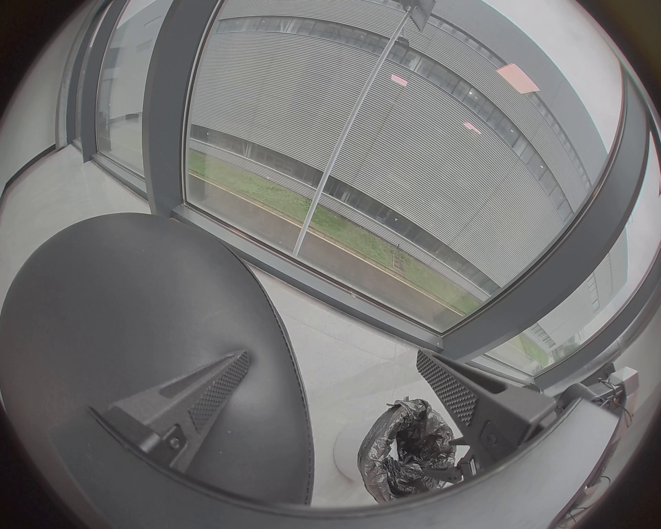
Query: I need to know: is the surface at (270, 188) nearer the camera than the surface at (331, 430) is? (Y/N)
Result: N
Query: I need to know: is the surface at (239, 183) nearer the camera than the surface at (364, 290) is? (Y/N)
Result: Y
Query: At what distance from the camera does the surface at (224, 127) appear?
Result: Roughly 42.8 cm
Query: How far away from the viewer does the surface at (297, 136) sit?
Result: Roughly 41.9 cm
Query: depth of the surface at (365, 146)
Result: Roughly 40.2 cm
